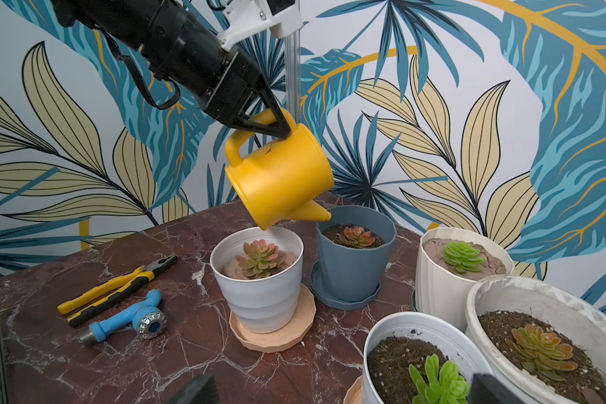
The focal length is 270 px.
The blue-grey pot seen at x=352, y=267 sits 32.3 cm from the gripper's fingertips.
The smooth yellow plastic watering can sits 25.2 cm from the gripper's fingertips.
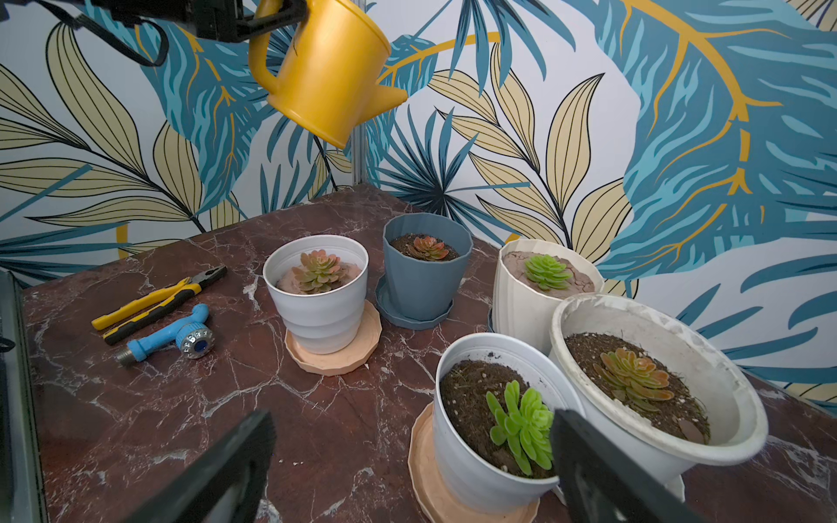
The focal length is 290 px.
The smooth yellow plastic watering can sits 26.5 cm from the gripper's fingertips.
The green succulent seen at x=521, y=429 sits 18.9 cm from the gripper's fingertips.
